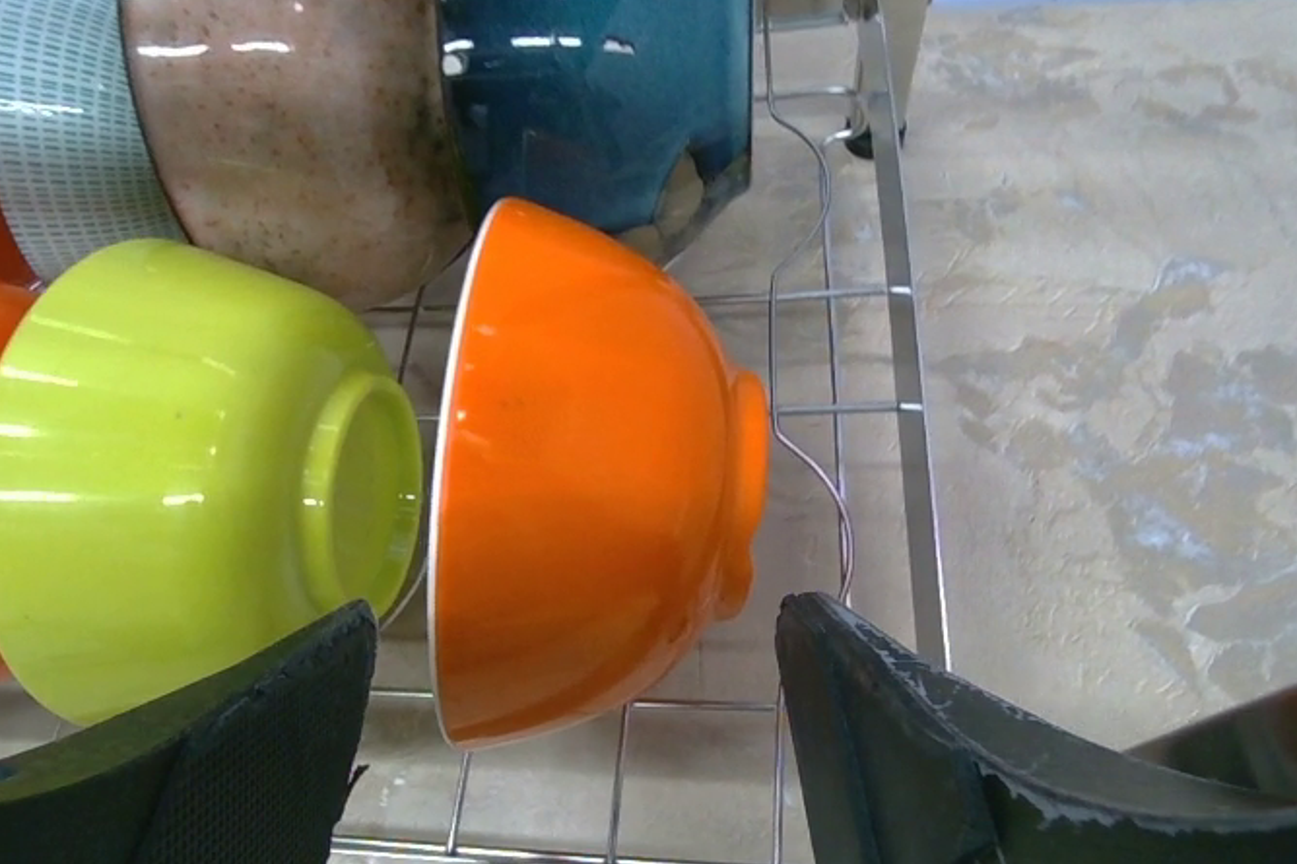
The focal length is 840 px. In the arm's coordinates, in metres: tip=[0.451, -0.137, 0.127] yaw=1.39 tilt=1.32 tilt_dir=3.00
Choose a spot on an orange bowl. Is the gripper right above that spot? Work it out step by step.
Orange bowl: pixel (606, 420)
Spot straight below the gripper: (590, 613)
Offset right in the image ≈ 0.006 m
Offset up in the image ≈ 0.028 m
Image right, in the arm's axes = (cos(yaw), sin(yaw)) = (cos(1.39), sin(1.39)) = (0.180, 0.984)
Image up, in the arm's axes = (-sin(yaw), cos(yaw)) = (-0.984, 0.180)
Move = offset right * image right + offset up * image up = 0.006 * (0.180, 0.984) + 0.028 * (-0.984, 0.180) = (-0.026, 0.011) m
Target = tip + move = (0.451, -0.137) + (-0.026, 0.011) = (0.425, -0.126) m
Length of the move = sqrt((-0.026)^2 + 0.011^2) = 0.028 m
Lined up (within 0.02 m)? 0.028 >= 0.02, so no
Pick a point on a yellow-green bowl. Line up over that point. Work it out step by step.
Yellow-green bowl: pixel (195, 468)
Spot straight below the gripper: (590, 613)
Offset right in the image ≈ -0.071 m
Offset up in the image ≈ 0.025 m
Image right, in the arm's axes = (cos(yaw), sin(yaw)) = (cos(1.39), sin(1.39)) = (0.180, 0.984)
Image up, in the arm's axes = (-sin(yaw), cos(yaw)) = (-0.984, 0.180)
Move = offset right * image right + offset up * image up = -0.071 * (0.180, 0.984) + 0.025 * (-0.984, 0.180) = (-0.037, -0.065) m
Target = tip + move = (0.451, -0.137) + (-0.037, -0.065) = (0.414, -0.202) m
Length of the move = sqrt((-0.037)^2 + (-0.065)^2) = 0.075 m
Lined up to begin with (within 0.02 m)? 0.075 >= 0.02, so no
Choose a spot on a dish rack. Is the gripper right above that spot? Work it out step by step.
Dish rack: pixel (783, 113)
Spot straight below the gripper: (590, 613)
Offset right in the image ≈ 0.055 m
Offset up in the image ≈ 0.247 m
Image right, in the arm's axes = (cos(yaw), sin(yaw)) = (cos(1.39), sin(1.39)) = (0.180, 0.984)
Image up, in the arm's axes = (-sin(yaw), cos(yaw)) = (-0.984, 0.180)
Move = offset right * image right + offset up * image up = 0.055 * (0.180, 0.984) + 0.247 * (-0.984, 0.180) = (-0.233, 0.099) m
Target = tip + move = (0.451, -0.137) + (-0.233, 0.099) = (0.218, -0.038) m
Length of the move = sqrt((-0.233)^2 + 0.099^2) = 0.253 m
Lined up (within 0.02 m)? 0.253 >= 0.02, so no
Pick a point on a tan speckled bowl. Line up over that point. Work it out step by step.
Tan speckled bowl: pixel (286, 84)
Spot straight below the gripper: (590, 613)
Offset right in the image ≈ -0.070 m
Offset up in the image ≈ 0.121 m
Image right, in the arm's axes = (cos(yaw), sin(yaw)) = (cos(1.39), sin(1.39)) = (0.180, 0.984)
Image up, in the arm's axes = (-sin(yaw), cos(yaw)) = (-0.984, 0.180)
Move = offset right * image right + offset up * image up = -0.070 * (0.180, 0.984) + 0.121 * (-0.984, 0.180) = (-0.132, -0.047) m
Target = tip + move = (0.451, -0.137) + (-0.132, -0.047) = (0.319, -0.184) m
Length of the move = sqrt((-0.132)^2 + (-0.047)^2) = 0.140 m
Lined up to begin with (within 0.02 m)? 0.140 >= 0.02, so no
